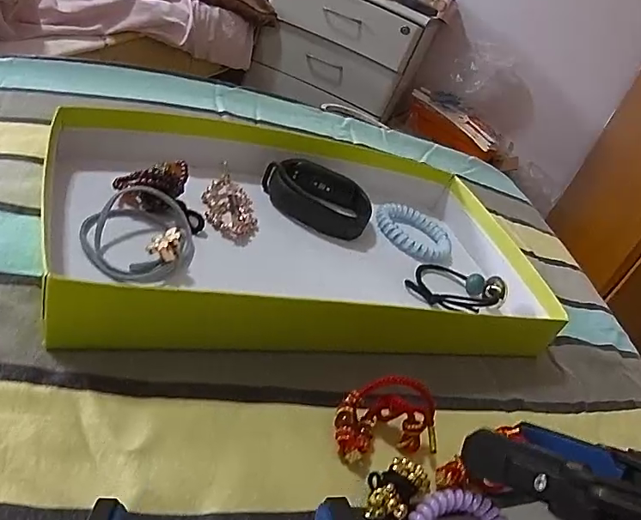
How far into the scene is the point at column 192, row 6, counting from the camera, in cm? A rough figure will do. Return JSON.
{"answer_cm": 105}
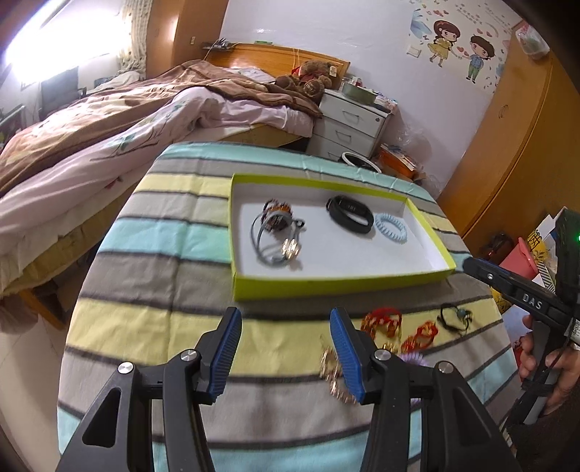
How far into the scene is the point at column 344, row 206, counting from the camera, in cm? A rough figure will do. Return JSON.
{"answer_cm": 30}
